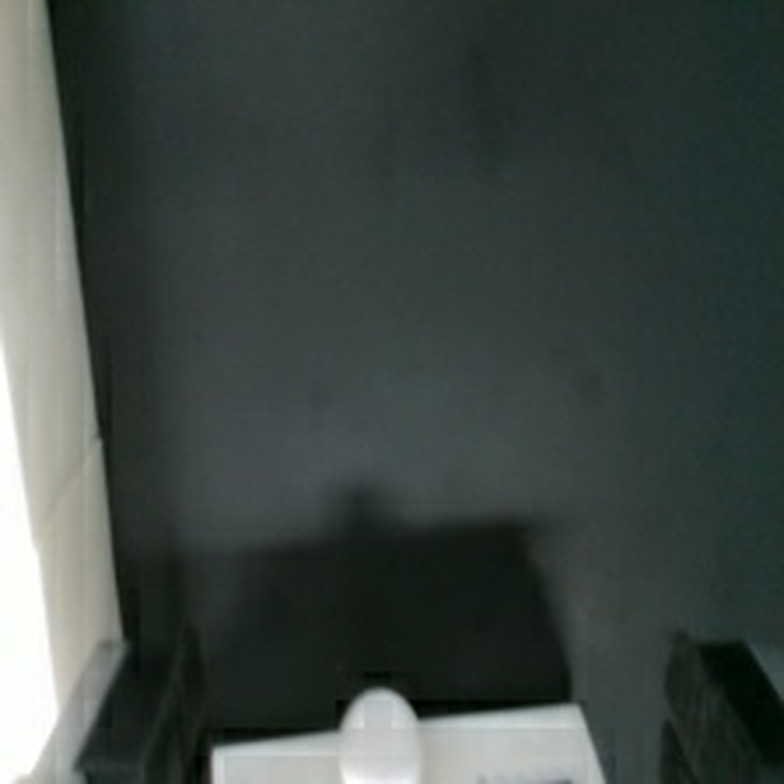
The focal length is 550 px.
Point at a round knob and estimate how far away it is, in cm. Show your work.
Location: (379, 733)
Edges: (341, 736), (418, 736)
Apparent size = 418 - 341 = 77 px
Real size ≈ 1.8 cm
Distance = focal length * real size / apparent size = 550 * 1.8 / 77 = 12.9 cm
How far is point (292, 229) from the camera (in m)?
0.125
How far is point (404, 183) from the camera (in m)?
0.125
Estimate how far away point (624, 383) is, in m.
0.138
